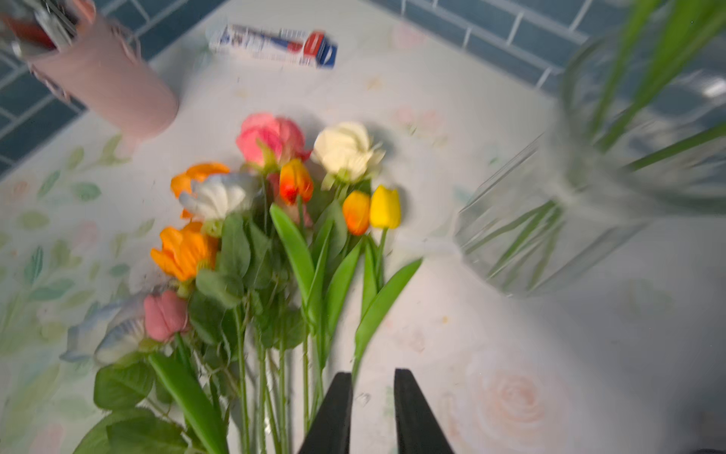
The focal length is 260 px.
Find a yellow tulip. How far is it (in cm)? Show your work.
Pixel: (384, 201)
Opposite edges: (370, 207), (400, 207)
Span in the image = 400 - 370 = 30 px
Real span: about 3.0 cm
Depth = focal length * real span / span in the image = 260 * 3.0 / 30 = 26.0 cm
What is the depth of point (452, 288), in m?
0.27
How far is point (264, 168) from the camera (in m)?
0.24
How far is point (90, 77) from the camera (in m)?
0.29
